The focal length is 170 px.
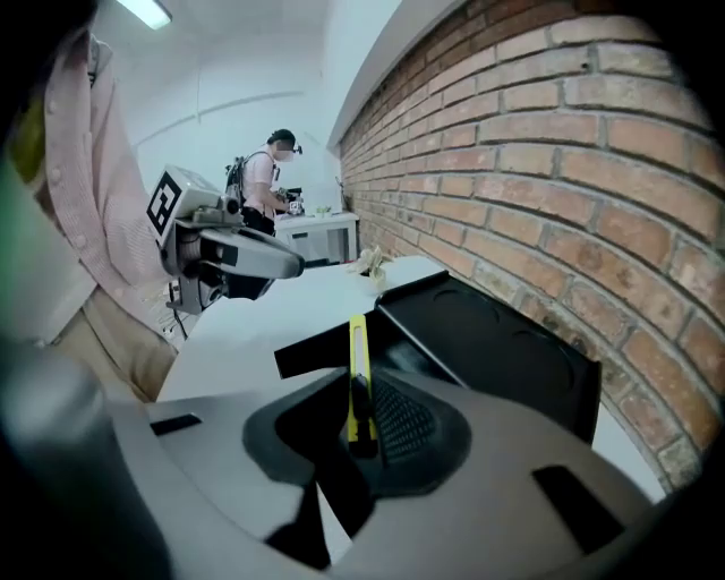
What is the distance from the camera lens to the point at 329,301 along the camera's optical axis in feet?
1.096

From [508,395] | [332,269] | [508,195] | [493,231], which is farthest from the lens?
[332,269]

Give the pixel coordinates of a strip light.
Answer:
(142, 10)

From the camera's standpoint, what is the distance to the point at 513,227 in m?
0.237

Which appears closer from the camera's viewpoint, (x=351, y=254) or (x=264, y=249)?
(x=264, y=249)

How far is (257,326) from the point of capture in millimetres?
273

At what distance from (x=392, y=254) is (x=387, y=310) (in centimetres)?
60.7

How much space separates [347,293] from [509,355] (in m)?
0.294

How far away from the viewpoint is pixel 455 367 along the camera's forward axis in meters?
0.127

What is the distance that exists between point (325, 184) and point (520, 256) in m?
1.293

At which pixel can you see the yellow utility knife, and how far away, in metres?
(359, 341), 0.121 metres

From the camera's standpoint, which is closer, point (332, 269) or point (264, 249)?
point (264, 249)

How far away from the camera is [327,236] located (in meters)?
1.887

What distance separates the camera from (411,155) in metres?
0.479

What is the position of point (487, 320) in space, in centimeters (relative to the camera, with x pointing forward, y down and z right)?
(17.0, 3.8, 14.4)

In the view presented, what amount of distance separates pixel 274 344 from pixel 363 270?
0.193 m

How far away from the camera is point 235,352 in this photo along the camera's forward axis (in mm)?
221

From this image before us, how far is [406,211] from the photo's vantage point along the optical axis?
0.587 meters

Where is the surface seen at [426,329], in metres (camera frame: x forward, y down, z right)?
(0.167, 0.044, 0.065)
